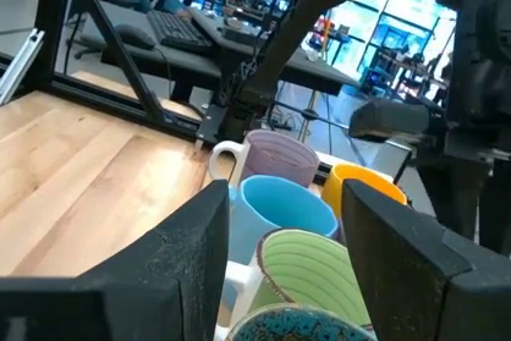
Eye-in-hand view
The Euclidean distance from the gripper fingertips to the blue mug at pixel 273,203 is 262mm.
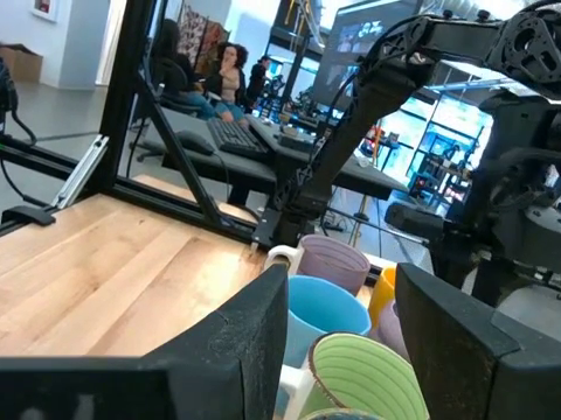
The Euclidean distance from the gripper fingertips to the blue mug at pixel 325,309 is 268mm.
